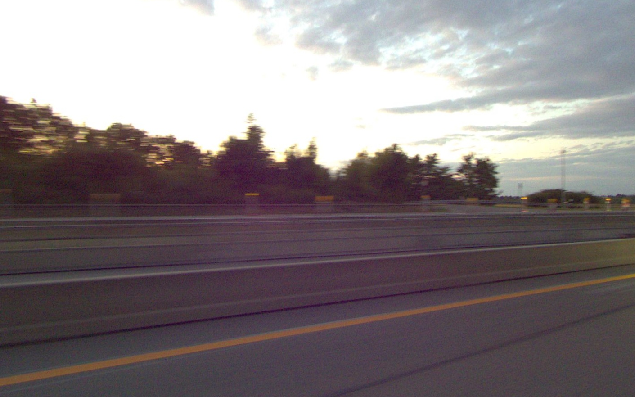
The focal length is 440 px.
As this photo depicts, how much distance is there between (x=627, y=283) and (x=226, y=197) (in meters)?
29.9

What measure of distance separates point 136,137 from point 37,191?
2771cm

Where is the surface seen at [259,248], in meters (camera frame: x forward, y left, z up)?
(9.88, 1.30, -1.07)

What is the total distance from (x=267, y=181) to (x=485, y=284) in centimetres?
3372

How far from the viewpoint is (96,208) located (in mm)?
26224

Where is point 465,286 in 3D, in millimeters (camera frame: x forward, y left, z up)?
(7234, -2322, -1338)

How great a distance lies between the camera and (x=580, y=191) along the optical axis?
7226 cm

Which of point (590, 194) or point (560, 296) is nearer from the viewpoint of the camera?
point (560, 296)

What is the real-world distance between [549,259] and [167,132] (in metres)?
54.2

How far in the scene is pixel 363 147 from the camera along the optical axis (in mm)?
58336

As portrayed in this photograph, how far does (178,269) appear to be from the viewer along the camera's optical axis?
26.8 ft

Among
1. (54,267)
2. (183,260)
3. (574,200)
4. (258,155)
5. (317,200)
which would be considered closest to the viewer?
(54,267)

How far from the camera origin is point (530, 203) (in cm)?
6000

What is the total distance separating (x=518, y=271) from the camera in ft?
26.9

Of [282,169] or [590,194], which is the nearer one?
[282,169]

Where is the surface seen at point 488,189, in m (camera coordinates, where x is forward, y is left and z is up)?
(66.43, -24.68, 1.30)

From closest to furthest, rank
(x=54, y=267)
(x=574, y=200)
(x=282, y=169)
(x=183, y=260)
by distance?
(x=54, y=267) → (x=183, y=260) → (x=282, y=169) → (x=574, y=200)

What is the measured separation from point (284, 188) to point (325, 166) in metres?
10.3

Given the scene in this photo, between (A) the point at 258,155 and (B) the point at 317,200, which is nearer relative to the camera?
(A) the point at 258,155

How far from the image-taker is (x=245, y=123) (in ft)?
143

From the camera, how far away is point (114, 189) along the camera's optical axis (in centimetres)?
3049

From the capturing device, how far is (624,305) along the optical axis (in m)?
6.40

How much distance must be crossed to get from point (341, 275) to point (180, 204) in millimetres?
25337
